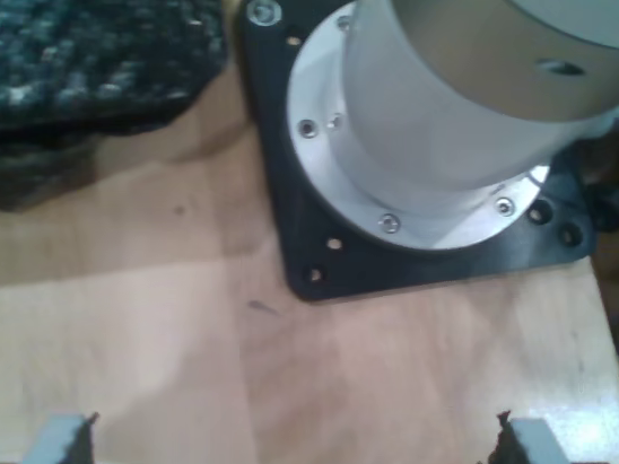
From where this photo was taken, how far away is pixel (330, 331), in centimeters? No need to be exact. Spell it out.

Thirty centimetres

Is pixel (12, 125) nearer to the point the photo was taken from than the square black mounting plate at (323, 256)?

Yes

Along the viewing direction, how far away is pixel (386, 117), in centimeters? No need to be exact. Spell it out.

Twenty-three centimetres

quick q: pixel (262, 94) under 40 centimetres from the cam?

Yes

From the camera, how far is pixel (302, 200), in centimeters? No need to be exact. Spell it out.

Thirty centimetres

